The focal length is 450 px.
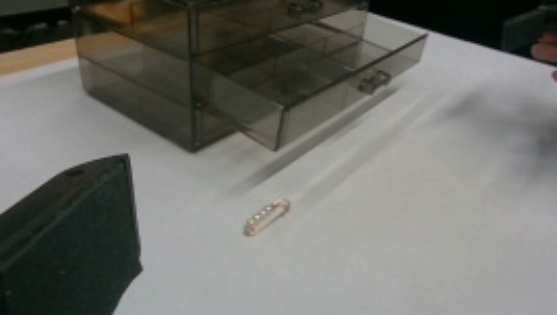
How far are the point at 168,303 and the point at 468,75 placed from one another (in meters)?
0.43

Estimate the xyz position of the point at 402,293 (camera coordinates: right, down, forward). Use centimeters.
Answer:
(6.6, 7.2, 23.2)

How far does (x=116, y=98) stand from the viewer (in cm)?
36.1

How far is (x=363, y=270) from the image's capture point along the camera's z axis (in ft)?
0.80

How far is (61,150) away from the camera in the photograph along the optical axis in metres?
0.32

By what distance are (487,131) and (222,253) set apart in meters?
0.27

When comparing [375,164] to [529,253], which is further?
[375,164]

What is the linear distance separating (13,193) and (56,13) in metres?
1.75

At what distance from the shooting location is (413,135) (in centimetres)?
37.3

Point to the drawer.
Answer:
(332, 79)

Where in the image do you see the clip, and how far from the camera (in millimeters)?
(266, 216), 273 millimeters

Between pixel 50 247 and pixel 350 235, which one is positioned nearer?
pixel 50 247

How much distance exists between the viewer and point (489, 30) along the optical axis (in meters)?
0.68

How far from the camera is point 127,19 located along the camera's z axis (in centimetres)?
31.5

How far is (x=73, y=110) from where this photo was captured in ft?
1.20

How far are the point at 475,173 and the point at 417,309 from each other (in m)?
0.15

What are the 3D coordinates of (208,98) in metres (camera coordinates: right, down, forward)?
(-0.046, -0.040, 0.304)

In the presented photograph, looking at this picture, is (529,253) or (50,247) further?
(529,253)

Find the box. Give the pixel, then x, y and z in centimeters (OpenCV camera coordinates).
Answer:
(218, 21), at (-3.8, -8.8, 29.4)

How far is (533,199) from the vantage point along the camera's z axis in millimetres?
310
